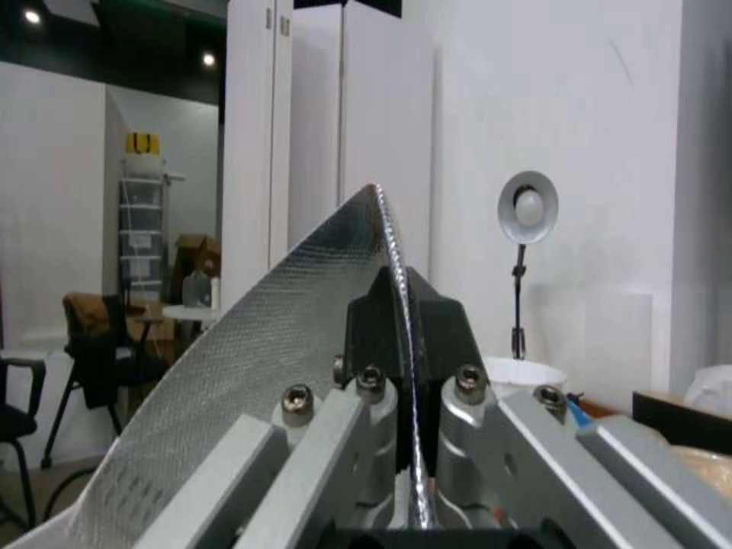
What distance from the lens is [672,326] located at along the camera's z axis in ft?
2.55

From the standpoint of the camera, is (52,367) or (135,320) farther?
(135,320)

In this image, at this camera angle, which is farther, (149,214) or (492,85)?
(149,214)

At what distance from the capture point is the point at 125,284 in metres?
3.63

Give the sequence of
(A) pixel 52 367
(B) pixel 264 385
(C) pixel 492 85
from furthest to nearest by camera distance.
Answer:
(A) pixel 52 367
(C) pixel 492 85
(B) pixel 264 385

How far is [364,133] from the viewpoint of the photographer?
1.35m

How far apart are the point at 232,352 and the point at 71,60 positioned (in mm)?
6436

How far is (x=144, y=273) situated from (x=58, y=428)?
5.399 ft

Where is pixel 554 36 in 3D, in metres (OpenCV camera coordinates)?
(0.546, -0.518, 1.062)

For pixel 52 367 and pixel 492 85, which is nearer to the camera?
pixel 492 85

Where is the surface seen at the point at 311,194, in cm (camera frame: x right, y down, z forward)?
(-19.2, -21.4, 130.6)

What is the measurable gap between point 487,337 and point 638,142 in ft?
2.03

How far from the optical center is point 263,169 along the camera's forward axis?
116.4 cm

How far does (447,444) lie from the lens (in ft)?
0.30

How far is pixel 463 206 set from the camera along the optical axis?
4.514ft

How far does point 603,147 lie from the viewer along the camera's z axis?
0.94m

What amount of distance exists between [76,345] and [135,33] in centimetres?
444.1

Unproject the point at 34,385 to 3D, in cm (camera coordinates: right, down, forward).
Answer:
(-158.7, 39.4, 177.1)

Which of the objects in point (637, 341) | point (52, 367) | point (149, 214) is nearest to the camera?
point (637, 341)

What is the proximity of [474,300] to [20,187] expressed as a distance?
3.54m

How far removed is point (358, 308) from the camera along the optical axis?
0.12m

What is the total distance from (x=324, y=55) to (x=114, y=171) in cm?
306.4

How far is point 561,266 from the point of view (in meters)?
1.04
